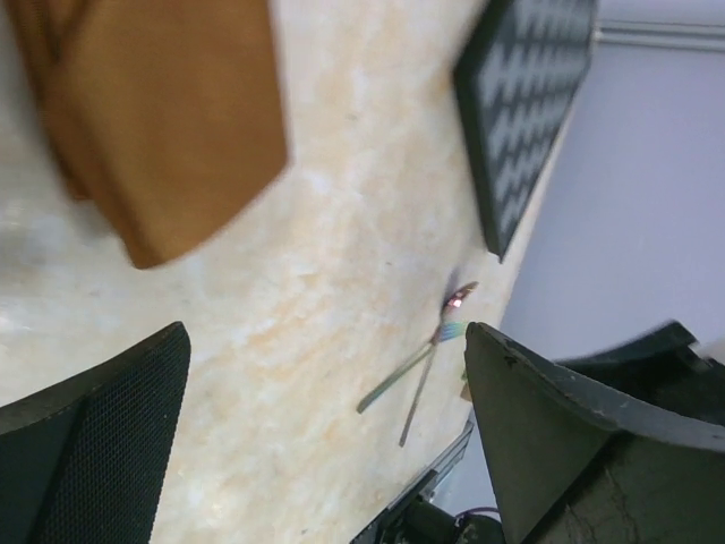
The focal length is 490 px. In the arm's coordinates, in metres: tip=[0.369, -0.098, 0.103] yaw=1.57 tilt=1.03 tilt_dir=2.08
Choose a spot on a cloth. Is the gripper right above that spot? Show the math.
Cloth: at (151, 70)
Where the gripper would land: (155, 270)
Offset right in the image ≈ -0.010 m
Offset up in the image ≈ 0.073 m
Image right, in the arm's axes = (cos(yaw), sin(yaw)) = (cos(1.57), sin(1.57)) = (0.001, 1.000)
Image up, in the arm's axes = (-sin(yaw), cos(yaw)) = (-1.000, 0.001)
Move = offset right × image right + offset up × image up = -0.010 × (0.001, 1.000) + 0.073 × (-1.000, 0.001) = (-0.073, -0.010) m
Goal = tip + move = (0.369, -0.098) + (-0.073, -0.010) = (0.296, -0.108) m
Length of the move = √((-0.073)² + (-0.010)²) = 0.074 m
Lined up (within 0.02 m)? 0.074 ≥ 0.02, so no
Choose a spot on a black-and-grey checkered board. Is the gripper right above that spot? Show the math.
Black-and-grey checkered board: at (525, 61)
Where the gripper would land: (155, 270)
Offset right in the image ≈ 0.370 m
Offset up in the image ≈ 0.067 m
Image right, in the arm's axes = (cos(yaw), sin(yaw)) = (cos(1.57), sin(1.57)) = (0.001, 1.000)
Image up, in the arm's axes = (-sin(yaw), cos(yaw)) = (-1.000, 0.001)
Move = offset right × image right + offset up × image up = 0.370 × (0.001, 1.000) + 0.067 × (-1.000, 0.001) = (-0.067, 0.370) m
Goal = tip + move = (0.369, -0.098) + (-0.067, 0.370) = (0.302, 0.272) m
Length of the move = √((-0.067)² + 0.370²) = 0.376 m
Lined up (within 0.02 m)? 0.376 ≥ 0.02, so no
